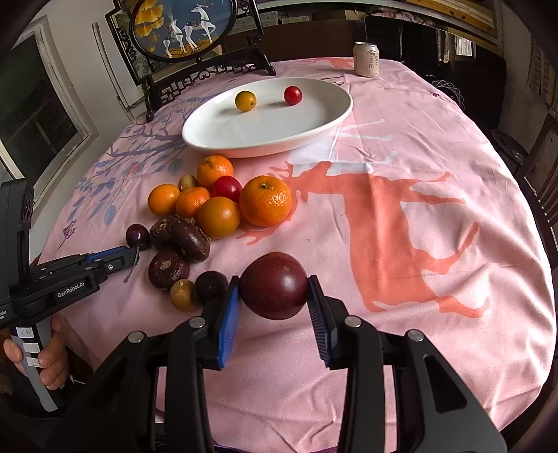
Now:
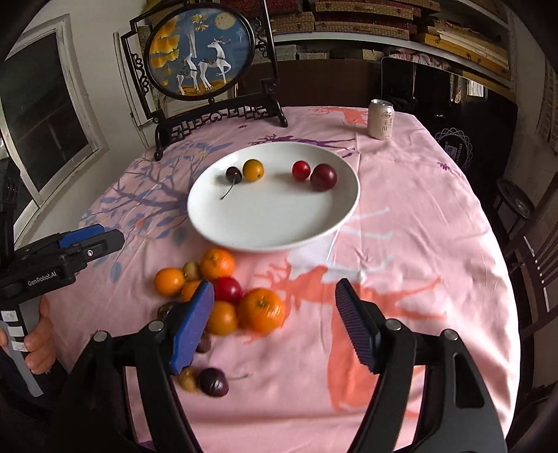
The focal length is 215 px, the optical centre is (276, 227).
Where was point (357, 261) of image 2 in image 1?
[360, 157]
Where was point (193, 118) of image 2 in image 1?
[182, 78]
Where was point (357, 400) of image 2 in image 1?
[393, 297]
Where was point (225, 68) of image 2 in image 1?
[210, 29]
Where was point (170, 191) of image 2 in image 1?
[164, 137]
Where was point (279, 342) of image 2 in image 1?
[289, 235]
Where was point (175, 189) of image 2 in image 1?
[169, 134]
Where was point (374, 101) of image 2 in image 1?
[358, 43]
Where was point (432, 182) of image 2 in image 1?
[424, 103]
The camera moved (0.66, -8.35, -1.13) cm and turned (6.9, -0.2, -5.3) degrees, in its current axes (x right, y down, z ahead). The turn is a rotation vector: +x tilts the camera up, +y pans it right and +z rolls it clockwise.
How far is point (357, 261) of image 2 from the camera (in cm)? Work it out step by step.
Same point in image 1: (360, 157)
Lens distortion: too large to triangulate
Depth ≈ 23.9 cm
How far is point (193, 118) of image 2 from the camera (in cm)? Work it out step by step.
Same point in image 1: (182, 78)
Lens distortion: too large to triangulate
Depth ≈ 54.0 cm
